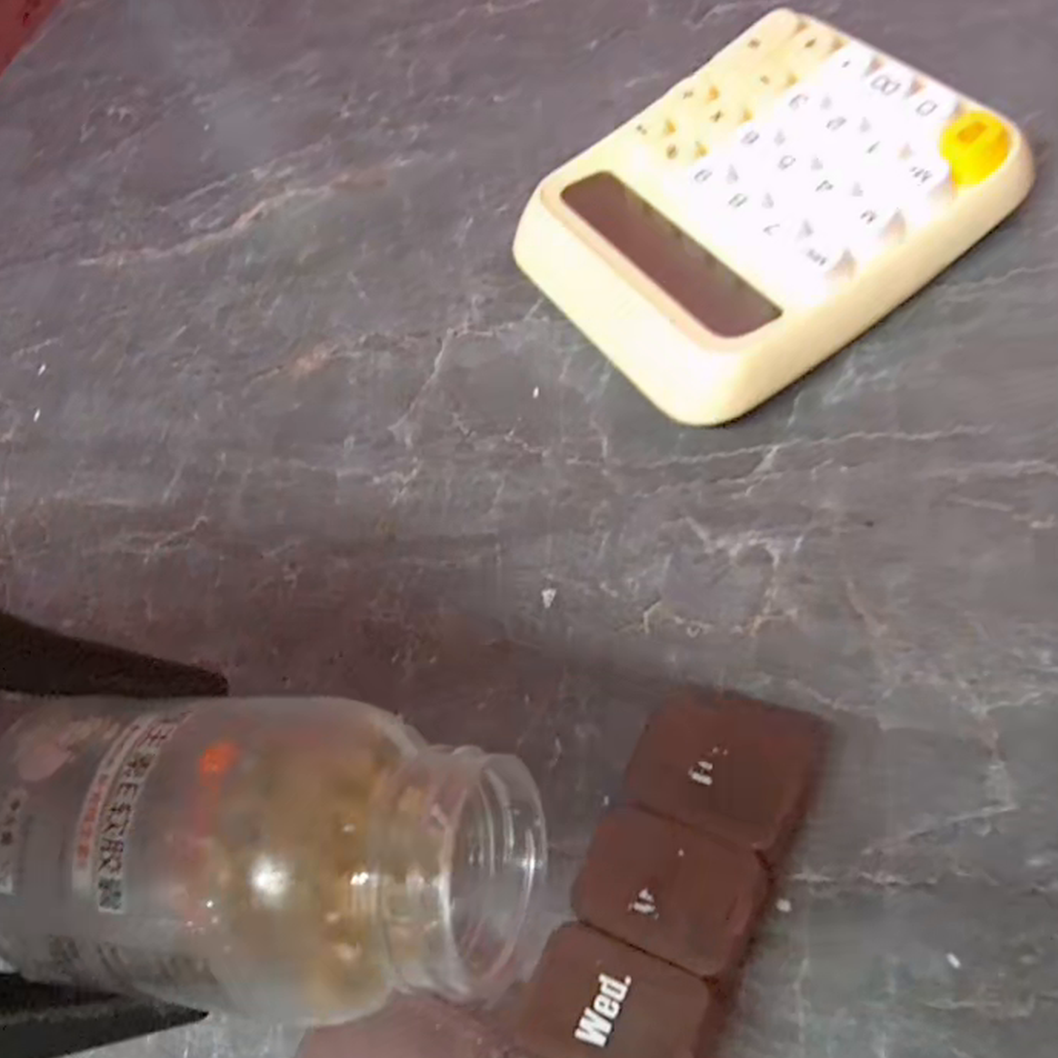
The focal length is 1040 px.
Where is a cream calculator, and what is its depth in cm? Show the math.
Location: (734, 235)
Opposite edges: (591, 337), (939, 81)
Apparent size = sqrt((939 - 591)**2 + (337 - 81)**2) = 432 px
Real size ~ 12.7 cm
Depth = focal length * real size / apparent size = 1040 * 12.7 / 432 = 30.6 cm
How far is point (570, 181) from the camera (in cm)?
36.3
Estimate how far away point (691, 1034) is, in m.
0.218
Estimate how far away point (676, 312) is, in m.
0.310
